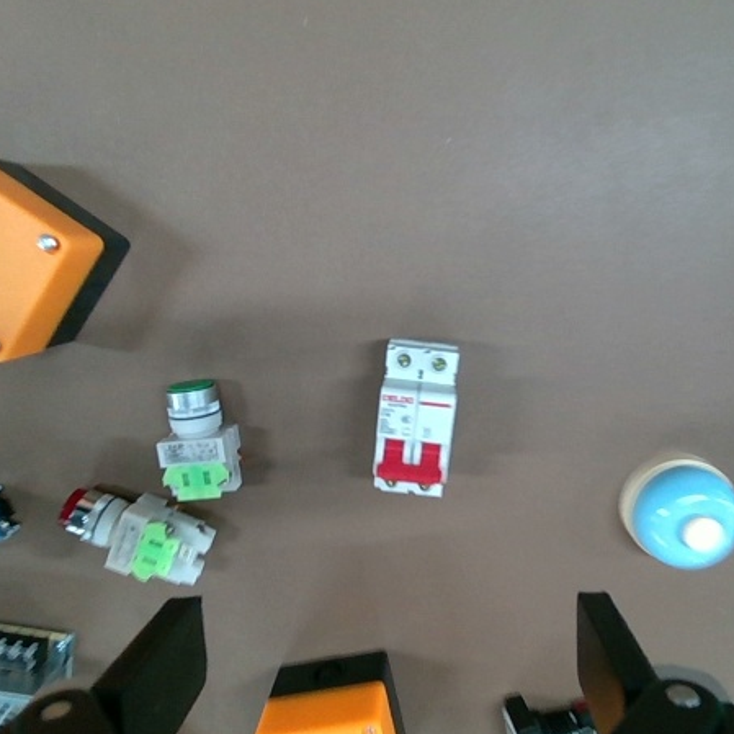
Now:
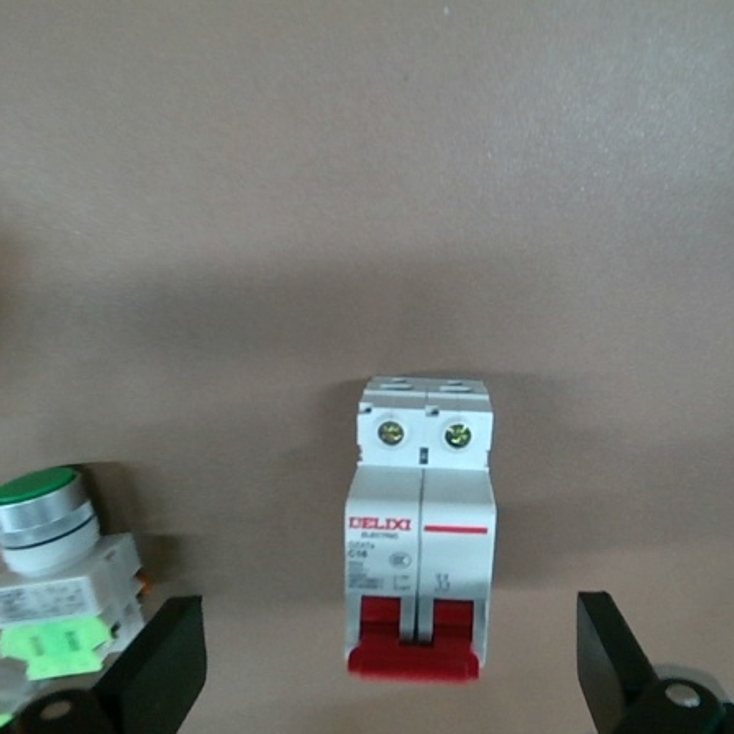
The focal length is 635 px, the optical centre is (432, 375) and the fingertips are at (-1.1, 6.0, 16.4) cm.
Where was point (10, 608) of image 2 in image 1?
[174, 455]
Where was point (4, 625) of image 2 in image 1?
[168, 465]
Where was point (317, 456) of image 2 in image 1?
[355, 383]
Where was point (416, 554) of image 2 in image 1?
[414, 416]
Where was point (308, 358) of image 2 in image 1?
[354, 327]
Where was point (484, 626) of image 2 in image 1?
[445, 458]
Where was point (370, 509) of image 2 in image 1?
[393, 391]
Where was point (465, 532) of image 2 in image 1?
[440, 406]
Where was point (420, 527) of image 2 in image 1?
[418, 402]
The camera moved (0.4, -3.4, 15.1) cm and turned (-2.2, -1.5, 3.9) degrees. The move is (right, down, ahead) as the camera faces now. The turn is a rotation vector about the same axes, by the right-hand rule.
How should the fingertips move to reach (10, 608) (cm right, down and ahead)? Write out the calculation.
Match in image 1: (174, 455)
Lens distortion: small
With the camera's turn undone = (174, 455) rotated by (2.2, 1.5, -3.9) degrees = (199, 446)
Parallax in x = 199 - 10 = 189 px
Pixels from centre = 199 - 432 = -233 px
Depth = (focal length · move right - pixels from centre · move ahead) / parallax = (635 · 0.4 - (-233) · 15.1) / 189 = (254 - (-3518.3)) / 189 = 3772.3 / 189 = 20.0 cm
Right of the camera ≈ -13.5 cm
Down from the camera ≈ 7.4 cm
Offset = (right, down, depth) - fingertips = (-13.5, 7.4, 20.0) - (-1.1, 6.0, 16.4) = (-12.4, 1.4, 3.6) cm
Is that point where the fingertips would close? no
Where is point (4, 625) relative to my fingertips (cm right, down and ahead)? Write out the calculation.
Match in image 1: (168, 465)
Lens distortion: small
With the camera's turn undone = (168, 465) rotated by (2.2, 1.5, -3.9) degrees = (194, 456)
Parallax in x = 194 - 4 = 190 px
Pixels from centre = 194 - 432 = -238 px
Depth = (focal length · move right - pixels from centre · move ahead) / parallax = (635 · 0.4 - (-238) · 15.1) / 190 = (254 - (-3593.8)) / 190 = 3847.8 / 190 = 20.3 cm
Right of the camera ≈ -13.9 cm
Down from the camera ≈ 8.1 cm
Offset = (right, down, depth) - fingertips = (-13.9, 8.1, 20.3) - (-1.1, 6.0, 16.4) = (-12.8, 2.1, 3.9) cm
Is that point where the fingertips would close? no
